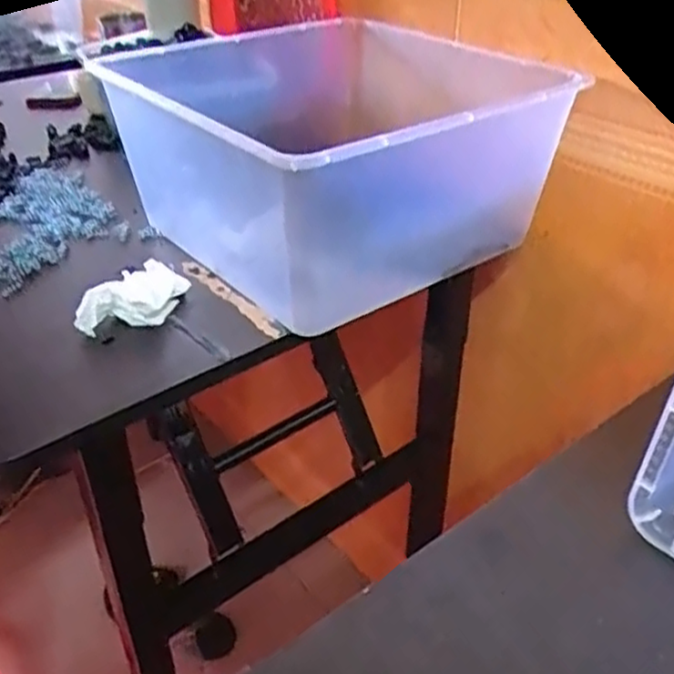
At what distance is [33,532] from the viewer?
1233 mm

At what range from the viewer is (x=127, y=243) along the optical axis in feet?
2.056

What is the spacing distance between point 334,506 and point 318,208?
340 millimetres

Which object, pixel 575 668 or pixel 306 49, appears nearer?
pixel 575 668

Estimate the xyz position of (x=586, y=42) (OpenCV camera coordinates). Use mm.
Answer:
(198, -234, 573)

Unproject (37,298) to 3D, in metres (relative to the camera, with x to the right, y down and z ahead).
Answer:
(-0.246, -0.032, 0.593)

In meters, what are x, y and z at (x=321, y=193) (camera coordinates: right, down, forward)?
(-0.010, -0.086, 0.430)

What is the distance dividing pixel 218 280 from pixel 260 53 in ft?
0.800

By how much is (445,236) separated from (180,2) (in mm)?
463

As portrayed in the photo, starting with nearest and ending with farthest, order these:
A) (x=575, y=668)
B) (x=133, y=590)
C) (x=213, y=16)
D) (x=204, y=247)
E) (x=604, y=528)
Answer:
(x=575, y=668) → (x=604, y=528) → (x=133, y=590) → (x=204, y=247) → (x=213, y=16)

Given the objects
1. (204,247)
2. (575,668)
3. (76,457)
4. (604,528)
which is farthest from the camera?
(204,247)

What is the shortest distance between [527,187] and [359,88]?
0.752 feet

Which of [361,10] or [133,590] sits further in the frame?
[361,10]

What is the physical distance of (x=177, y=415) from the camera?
626 millimetres

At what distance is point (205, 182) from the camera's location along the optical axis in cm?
61.8

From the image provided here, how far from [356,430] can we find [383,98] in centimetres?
32.1

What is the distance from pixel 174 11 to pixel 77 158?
0.647 ft

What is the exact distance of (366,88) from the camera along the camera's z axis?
2.282 feet

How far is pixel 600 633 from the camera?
12.74 inches

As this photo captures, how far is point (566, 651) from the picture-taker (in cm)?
31.7

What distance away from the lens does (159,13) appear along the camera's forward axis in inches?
30.88

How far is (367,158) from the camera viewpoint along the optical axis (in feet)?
1.407
